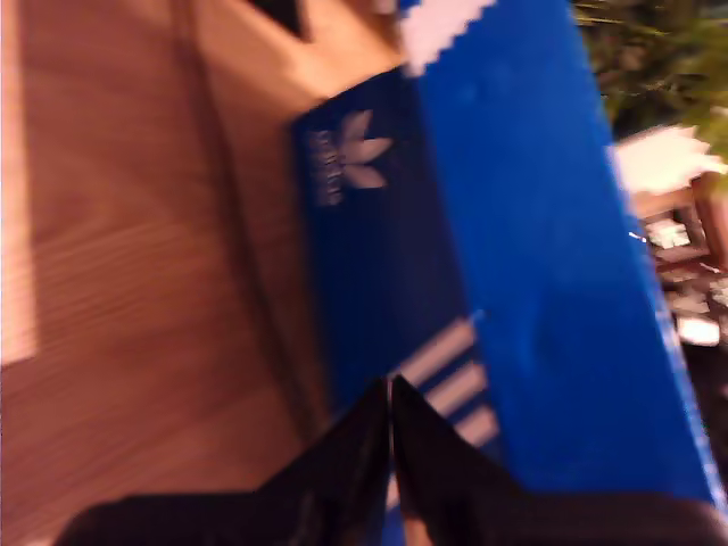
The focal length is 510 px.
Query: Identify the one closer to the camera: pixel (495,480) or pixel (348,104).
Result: Pixel (495,480)
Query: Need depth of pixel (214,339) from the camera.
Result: 9.9 in
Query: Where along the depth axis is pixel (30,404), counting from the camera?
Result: 6.9 in
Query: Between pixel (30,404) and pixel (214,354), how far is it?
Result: 3.3 in
